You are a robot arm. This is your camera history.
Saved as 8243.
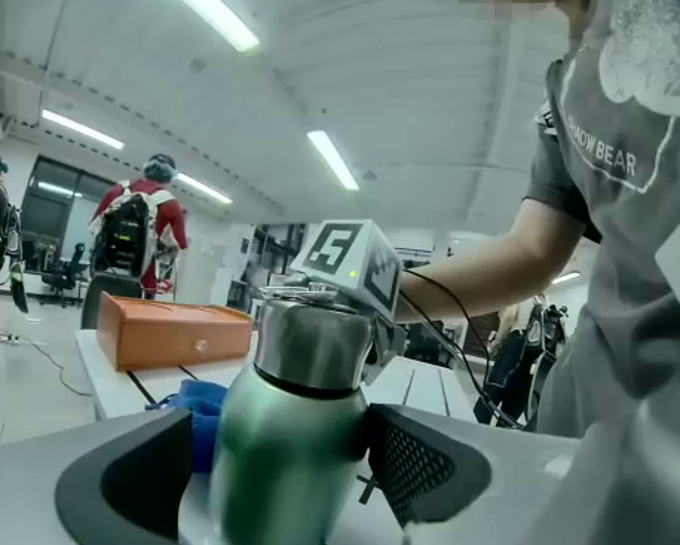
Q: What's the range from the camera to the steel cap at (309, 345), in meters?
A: 0.083 m
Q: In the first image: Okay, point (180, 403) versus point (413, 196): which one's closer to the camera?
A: Point (180, 403)
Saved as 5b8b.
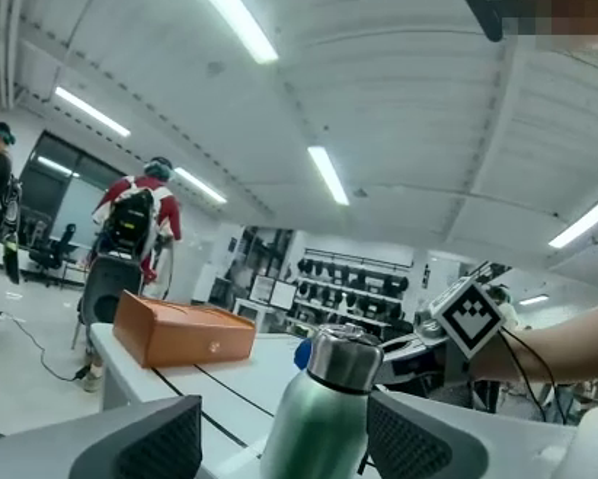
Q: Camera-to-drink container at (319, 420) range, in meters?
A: 0.115 m
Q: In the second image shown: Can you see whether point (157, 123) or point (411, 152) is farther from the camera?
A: Point (157, 123)
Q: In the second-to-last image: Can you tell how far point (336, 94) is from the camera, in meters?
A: 1.978 m
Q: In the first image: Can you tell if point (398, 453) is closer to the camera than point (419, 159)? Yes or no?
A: Yes
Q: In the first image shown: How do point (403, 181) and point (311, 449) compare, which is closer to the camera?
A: Point (311, 449)
